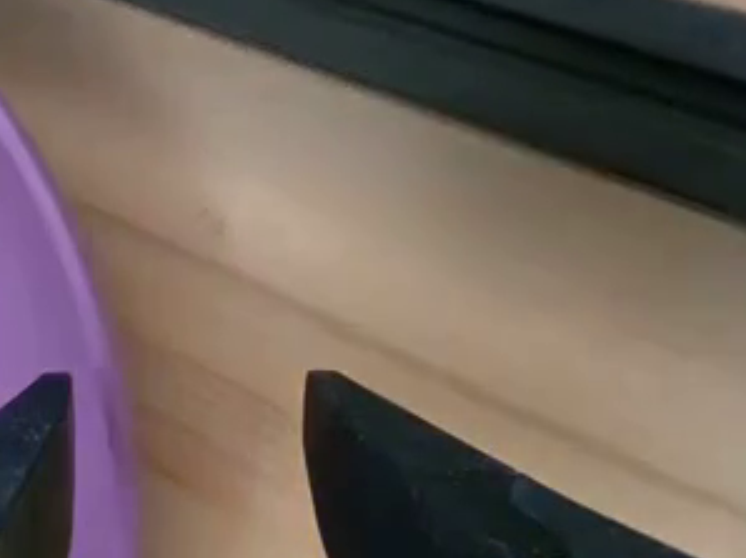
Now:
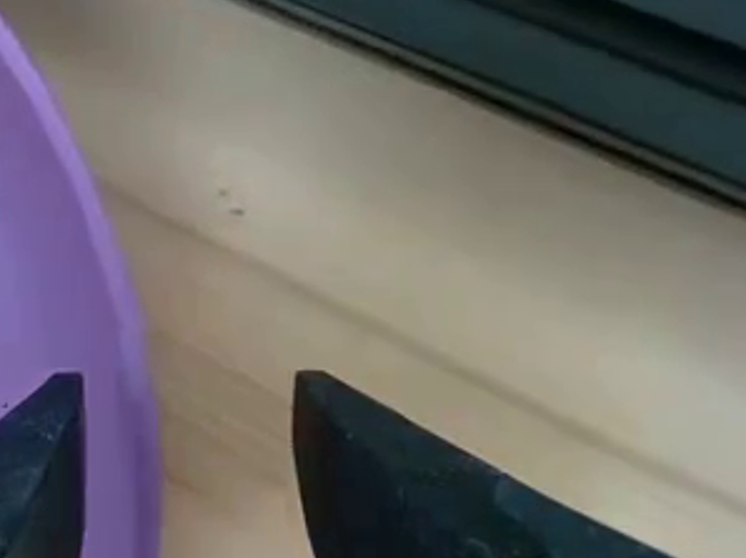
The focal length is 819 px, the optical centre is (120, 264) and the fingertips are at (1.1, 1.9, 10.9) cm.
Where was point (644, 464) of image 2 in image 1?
[619, 458]
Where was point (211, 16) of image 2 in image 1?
[201, 54]
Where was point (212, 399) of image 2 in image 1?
[201, 400]
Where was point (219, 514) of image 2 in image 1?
[211, 506]
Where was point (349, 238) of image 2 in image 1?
[322, 248]
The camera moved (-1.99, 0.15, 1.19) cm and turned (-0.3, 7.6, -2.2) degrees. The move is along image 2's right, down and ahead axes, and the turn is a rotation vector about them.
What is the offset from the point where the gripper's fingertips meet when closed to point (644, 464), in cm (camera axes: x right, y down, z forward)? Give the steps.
Match in image 1: (619, 458)
Lens distortion: small
Corrected for the turn = (619, 458) rotated by (0.3, -7.6, 2.2) degrees = (473, 456)
Disparity in x = 473 - 644 = -171 px
Pixels from centre = 473 - 120 = 353 px
Depth = (focal length × move right - pixels from centre × move ahead) / disparity = (819 × (-1.99) - 353 × 1.19) / (-171) = (-1629.81 - 420.07) / (-171) = -2049.88 / (-171) = 12.0 cm
Right of the camera = (x - centre x) × depth / focal length = (644 - 120) × 12.0 / 819 = 7.7 cm
Down from the camera = (y - centre y) × depth / focal length = (464 - 264) × 12.0 / 819 = 2.9 cm
Offset = (right, down, depth) - fingertips = (7.7, 2.9, 12.0) - (1.1, 1.9, 10.9) = (6.6, 1.0, 1.1) cm
Between the fingers? no
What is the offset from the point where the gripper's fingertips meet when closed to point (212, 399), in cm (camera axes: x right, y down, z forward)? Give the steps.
Match in image 1: (201, 400)
Lens distortion: small
Corrected for the turn = (201, 400) rotated by (0.3, -7.6, 2.2) degrees = (87, 396)
Disparity in x = 87 - 212 = -125 px
Pixels from centre = 87 - 120 = -33 px
Depth = (focal length × move right - pixels from centre × move ahead) / disparity = (819 × (-1.99) - (-33) × 1.19) / (-125) = (-1629.81 - (-39.27)) / (-125) = -1590.54 / (-125) = 12.7 cm
Right of the camera = (x - centre x) × depth / focal length = (212 - 120) × 12.7 / 819 = 1.4 cm
Down from the camera = (y - centre y) × depth / focal length = (399 - 264) × 12.7 / 819 = 2.1 cm
Offset = (right, down, depth) - fingertips = (1.4, 2.1, 12.7) - (1.1, 1.9, 10.9) = (0.3, 0.2, 1.8) cm
Between the fingers? no
